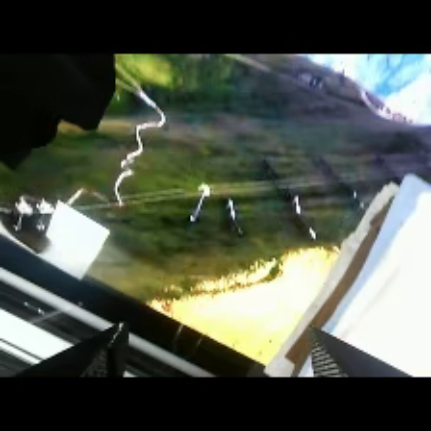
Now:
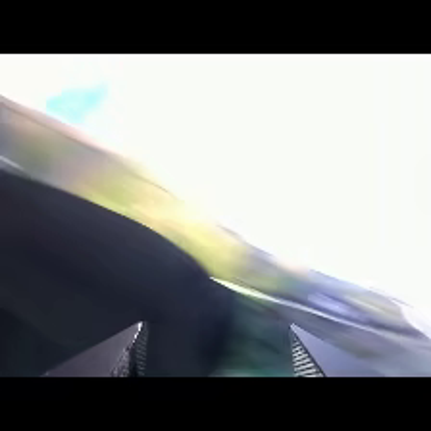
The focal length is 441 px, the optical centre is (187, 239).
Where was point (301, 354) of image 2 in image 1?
on the gripper
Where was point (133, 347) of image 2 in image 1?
on the gripper
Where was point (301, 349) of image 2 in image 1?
on the gripper
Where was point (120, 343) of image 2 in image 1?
on the gripper
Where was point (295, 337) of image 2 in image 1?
on the gripper
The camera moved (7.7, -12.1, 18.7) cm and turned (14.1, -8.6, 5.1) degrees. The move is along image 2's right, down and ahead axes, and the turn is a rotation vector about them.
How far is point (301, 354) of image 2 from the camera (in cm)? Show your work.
Match in image 1: it moves with the camera, so can't triangulate
Depth ≈ 14.6 cm
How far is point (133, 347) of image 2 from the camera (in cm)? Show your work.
Match in image 1: it moves with the camera, so can't triangulate
Depth ≈ 14.5 cm
